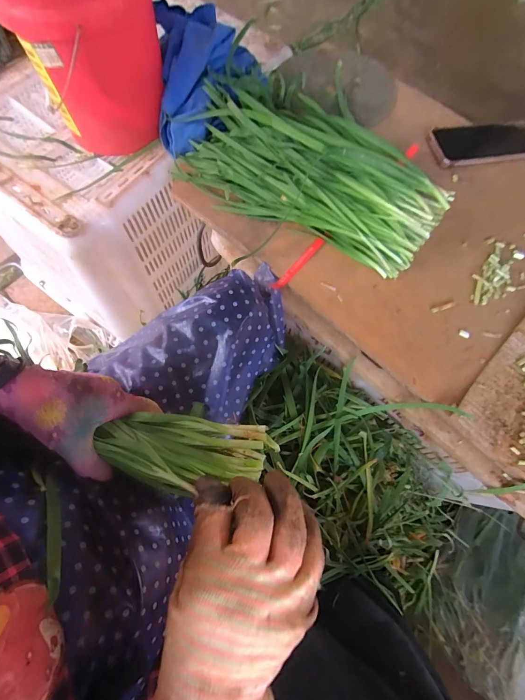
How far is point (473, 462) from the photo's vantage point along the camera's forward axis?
401 mm

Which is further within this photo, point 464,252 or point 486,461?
point 464,252

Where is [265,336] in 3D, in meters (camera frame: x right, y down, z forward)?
(0.001, -0.013, 0.408)

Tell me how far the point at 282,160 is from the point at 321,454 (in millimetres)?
408

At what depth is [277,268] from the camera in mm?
468

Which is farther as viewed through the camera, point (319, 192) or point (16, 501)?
point (319, 192)

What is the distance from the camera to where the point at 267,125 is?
504mm

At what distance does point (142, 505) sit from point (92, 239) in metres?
0.418

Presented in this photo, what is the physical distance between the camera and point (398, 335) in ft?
1.419

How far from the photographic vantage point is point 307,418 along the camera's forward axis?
0.440 m

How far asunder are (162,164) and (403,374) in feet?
1.650

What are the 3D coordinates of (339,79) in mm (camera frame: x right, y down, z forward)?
(129, -463, 637)

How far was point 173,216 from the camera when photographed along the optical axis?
0.621m

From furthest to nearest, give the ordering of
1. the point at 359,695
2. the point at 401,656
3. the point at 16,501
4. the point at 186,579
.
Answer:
the point at 401,656
the point at 359,695
the point at 16,501
the point at 186,579

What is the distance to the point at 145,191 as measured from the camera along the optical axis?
55.1 cm

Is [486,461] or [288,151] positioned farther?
[288,151]

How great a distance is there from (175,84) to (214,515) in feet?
2.046

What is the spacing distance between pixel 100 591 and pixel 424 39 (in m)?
1.918

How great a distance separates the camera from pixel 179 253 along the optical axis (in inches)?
27.19

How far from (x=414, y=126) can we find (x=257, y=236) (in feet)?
1.122

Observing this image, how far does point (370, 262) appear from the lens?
0.470m

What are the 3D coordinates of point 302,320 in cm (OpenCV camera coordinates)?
(5.4, -3.6, 46.6)

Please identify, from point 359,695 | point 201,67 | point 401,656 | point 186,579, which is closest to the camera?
point 186,579
